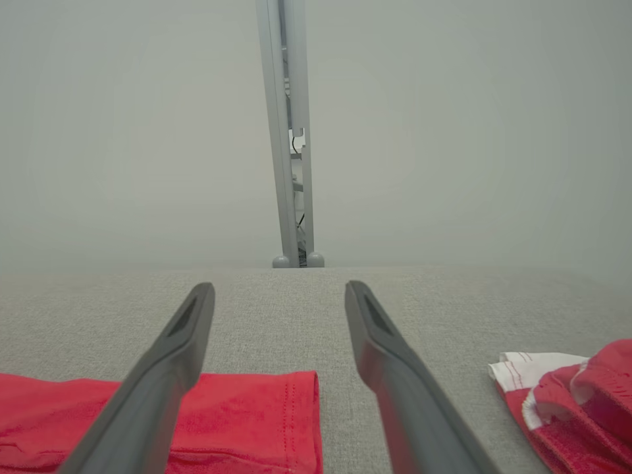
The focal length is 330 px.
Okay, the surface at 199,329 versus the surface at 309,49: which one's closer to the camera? surface at 199,329
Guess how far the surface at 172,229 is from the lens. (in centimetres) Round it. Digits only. 70
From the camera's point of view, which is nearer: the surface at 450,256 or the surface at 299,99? surface at 299,99
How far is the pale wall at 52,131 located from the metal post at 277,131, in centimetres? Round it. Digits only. 46
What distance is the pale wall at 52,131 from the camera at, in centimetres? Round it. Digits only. 61
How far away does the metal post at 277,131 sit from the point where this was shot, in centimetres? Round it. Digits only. 64
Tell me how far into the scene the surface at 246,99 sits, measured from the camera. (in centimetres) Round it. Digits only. 61
